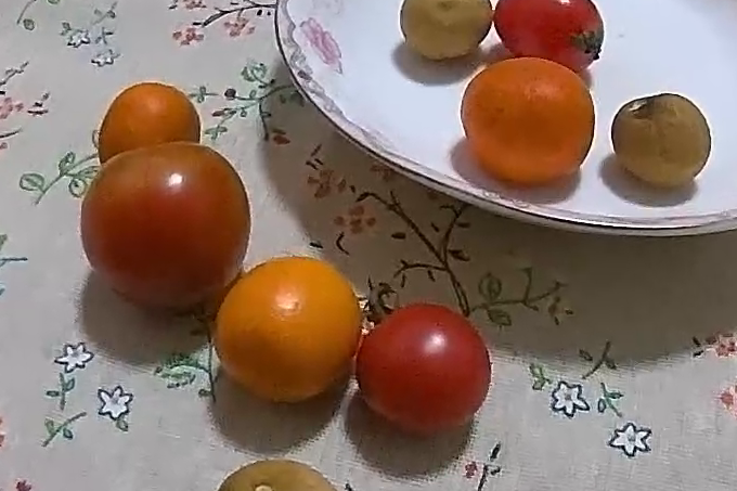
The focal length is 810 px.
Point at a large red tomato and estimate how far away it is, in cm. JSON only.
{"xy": [424, 365], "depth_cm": 16.9}
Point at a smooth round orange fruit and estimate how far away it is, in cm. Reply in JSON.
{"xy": [285, 332], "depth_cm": 17.4}
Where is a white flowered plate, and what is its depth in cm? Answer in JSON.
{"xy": [707, 18], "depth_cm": 24.1}
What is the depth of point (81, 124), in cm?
26.0
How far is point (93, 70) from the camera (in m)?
0.278
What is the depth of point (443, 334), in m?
0.170
